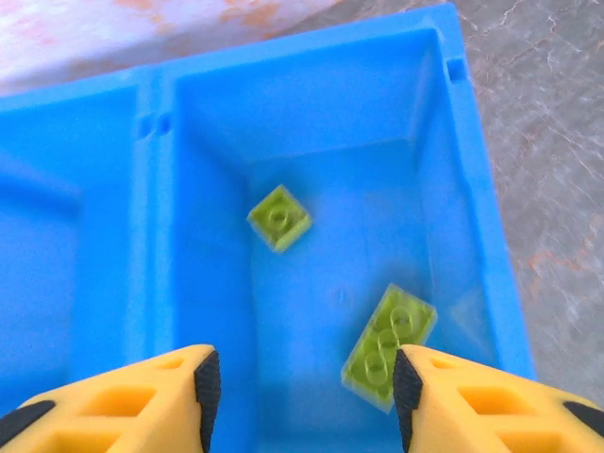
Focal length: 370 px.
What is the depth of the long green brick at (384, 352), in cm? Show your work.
Real span ~ 6.7 cm
Edges: (362, 396), (413, 296)
Span in the image = sqrt((413 - 362)**2 + (396 - 296)**2) = 112 px
Depth = focal length * real span / span in the image = 370 * 6.7 / 112 = 22.1 cm
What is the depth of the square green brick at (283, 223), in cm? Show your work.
Real span ~ 3.6 cm
Edges: (262, 200), (297, 239)
Span in the image = sqrt((297 - 262)**2 + (239 - 200)**2) = 52 px
Depth = focal length * real span / span in the image = 370 * 3.6 / 52 = 25.6 cm
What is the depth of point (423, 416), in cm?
7.4
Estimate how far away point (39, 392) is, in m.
0.256
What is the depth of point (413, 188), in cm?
26.4
